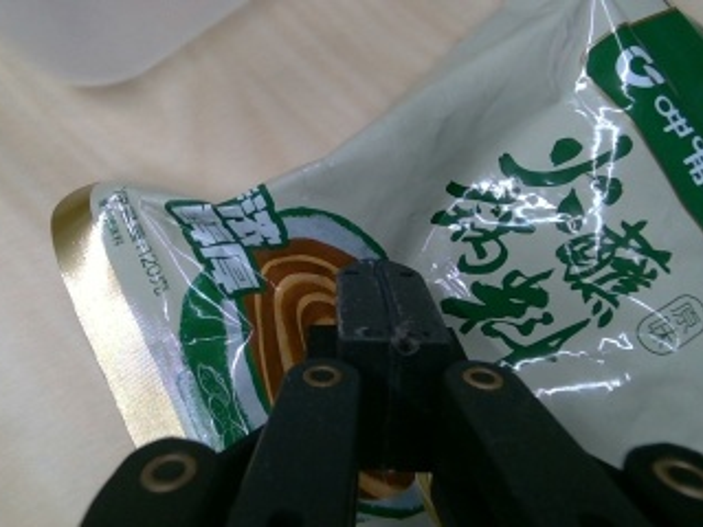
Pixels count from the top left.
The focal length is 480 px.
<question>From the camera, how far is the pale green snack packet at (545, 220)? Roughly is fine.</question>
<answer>About 10 cm</answer>
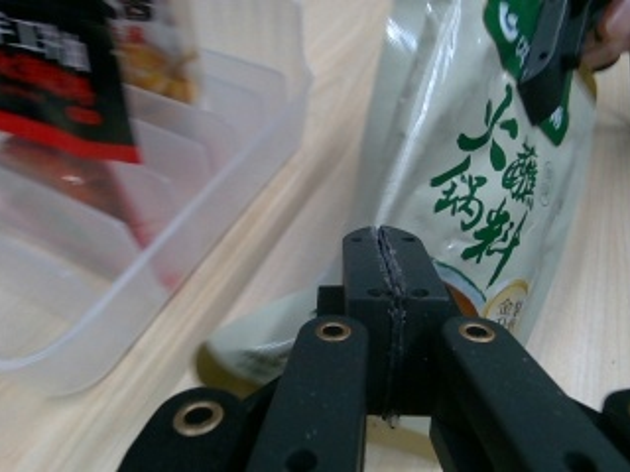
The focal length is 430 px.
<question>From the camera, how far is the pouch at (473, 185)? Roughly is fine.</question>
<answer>About 14 cm</answer>
